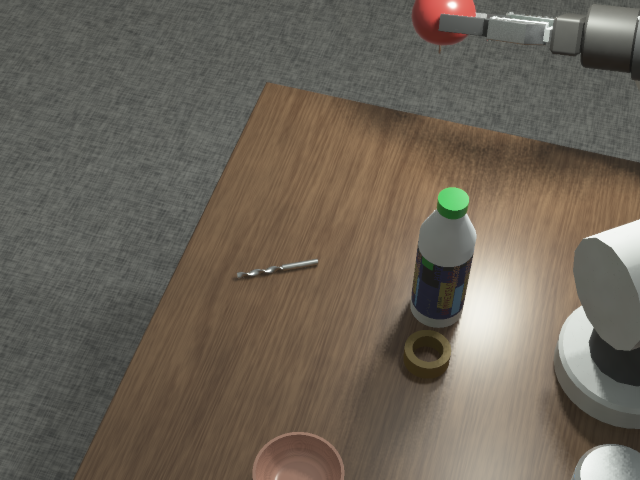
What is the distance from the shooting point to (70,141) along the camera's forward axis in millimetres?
2241

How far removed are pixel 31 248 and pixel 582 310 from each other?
46.68 inches

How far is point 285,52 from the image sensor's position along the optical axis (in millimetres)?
2422

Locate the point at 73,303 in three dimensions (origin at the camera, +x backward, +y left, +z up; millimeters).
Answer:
(-1988, 429, -111)

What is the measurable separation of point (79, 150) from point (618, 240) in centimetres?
142.3

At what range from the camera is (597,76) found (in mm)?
2389

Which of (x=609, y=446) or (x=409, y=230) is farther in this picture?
(x=409, y=230)

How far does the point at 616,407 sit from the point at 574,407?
0.050 meters

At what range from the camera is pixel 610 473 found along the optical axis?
3.222 ft

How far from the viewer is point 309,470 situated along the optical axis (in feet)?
3.601

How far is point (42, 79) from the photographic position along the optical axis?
2.355 m

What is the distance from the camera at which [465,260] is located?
1.136 meters

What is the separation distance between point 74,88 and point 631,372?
5.025 feet

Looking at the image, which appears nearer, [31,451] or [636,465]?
[636,465]

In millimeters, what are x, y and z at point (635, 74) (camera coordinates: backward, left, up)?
(-1246, -344, 181)

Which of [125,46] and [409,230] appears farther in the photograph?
[125,46]

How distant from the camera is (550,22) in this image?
132.1cm

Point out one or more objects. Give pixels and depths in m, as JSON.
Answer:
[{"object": "bottle", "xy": [443, 261], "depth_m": 1.128}]
